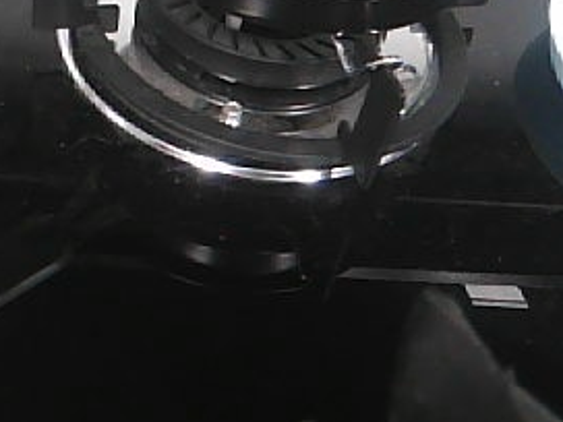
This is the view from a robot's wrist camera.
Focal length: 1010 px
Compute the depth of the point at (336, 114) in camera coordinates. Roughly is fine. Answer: 41cm
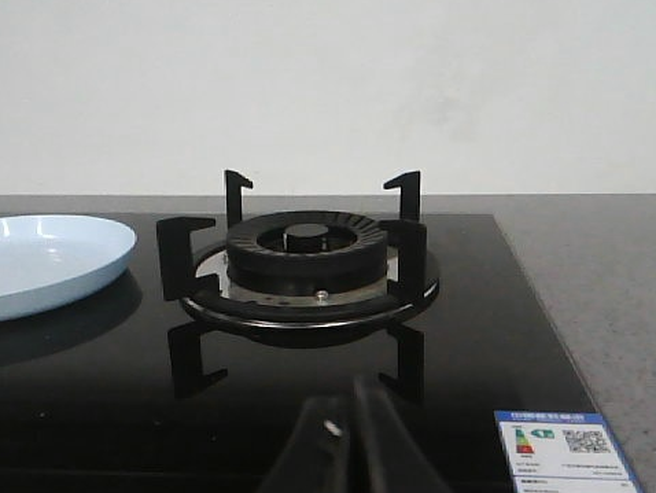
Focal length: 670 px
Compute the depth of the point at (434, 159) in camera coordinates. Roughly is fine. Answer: 71cm
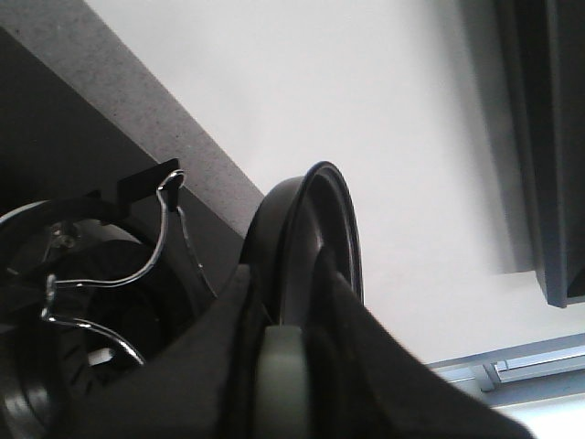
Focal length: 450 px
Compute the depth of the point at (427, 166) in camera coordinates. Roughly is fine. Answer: 55cm
